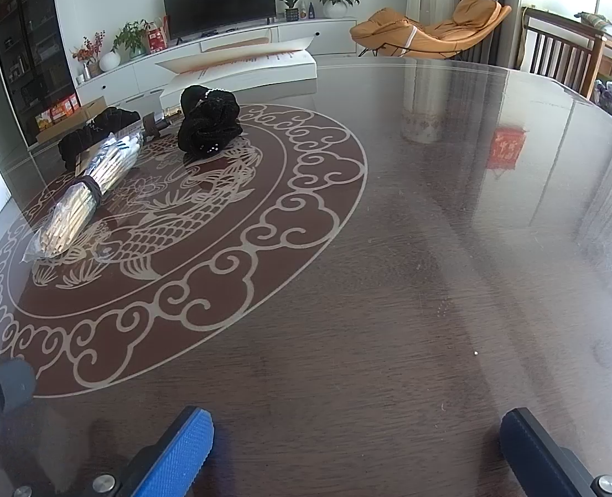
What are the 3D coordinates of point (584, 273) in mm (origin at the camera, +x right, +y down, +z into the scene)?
(153, 6, 144)

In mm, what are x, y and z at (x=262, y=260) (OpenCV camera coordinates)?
(-22, 6, 172)

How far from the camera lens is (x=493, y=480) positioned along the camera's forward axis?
82 mm

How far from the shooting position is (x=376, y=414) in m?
0.108

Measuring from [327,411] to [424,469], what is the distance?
0.041 meters

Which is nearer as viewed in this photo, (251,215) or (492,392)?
(492,392)

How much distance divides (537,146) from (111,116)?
0.448m

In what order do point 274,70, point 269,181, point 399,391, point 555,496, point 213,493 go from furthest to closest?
point 274,70 → point 269,181 → point 399,391 → point 213,493 → point 555,496

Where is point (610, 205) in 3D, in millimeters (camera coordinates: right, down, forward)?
(234, -48, 189)

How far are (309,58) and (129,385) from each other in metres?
0.445

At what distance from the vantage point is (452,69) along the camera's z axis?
452 millimetres

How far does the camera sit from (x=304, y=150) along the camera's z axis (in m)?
0.255

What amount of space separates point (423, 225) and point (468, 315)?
0.062m

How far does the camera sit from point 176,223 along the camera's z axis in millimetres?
206

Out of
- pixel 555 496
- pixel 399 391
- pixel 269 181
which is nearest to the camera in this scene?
pixel 555 496

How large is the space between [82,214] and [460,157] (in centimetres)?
28.5

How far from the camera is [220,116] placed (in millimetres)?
266

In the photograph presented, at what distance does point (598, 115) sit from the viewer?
0.365m

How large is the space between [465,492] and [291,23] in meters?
2.923

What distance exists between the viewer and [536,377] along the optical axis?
10.7cm

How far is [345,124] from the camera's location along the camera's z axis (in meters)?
0.288

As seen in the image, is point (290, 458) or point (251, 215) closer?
point (290, 458)

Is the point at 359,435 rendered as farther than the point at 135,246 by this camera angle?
No
